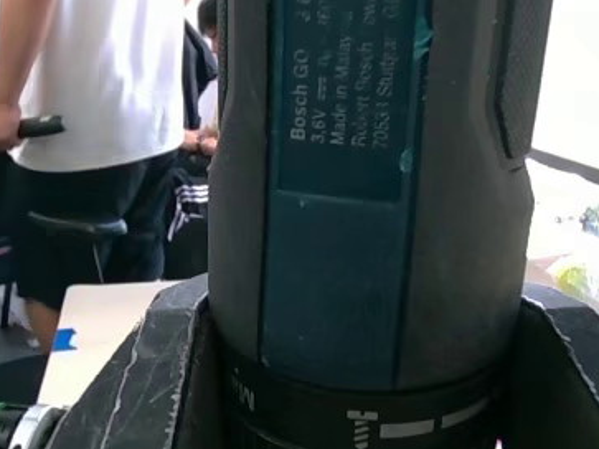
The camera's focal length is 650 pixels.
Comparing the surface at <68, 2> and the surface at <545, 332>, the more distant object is the surface at <68, 2>.
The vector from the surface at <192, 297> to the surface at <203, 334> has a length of 8mm.
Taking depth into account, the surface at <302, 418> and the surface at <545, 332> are 29mm apart.
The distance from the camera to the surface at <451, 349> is 69mm.
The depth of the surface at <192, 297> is 81mm.
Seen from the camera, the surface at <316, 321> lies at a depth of 69mm.
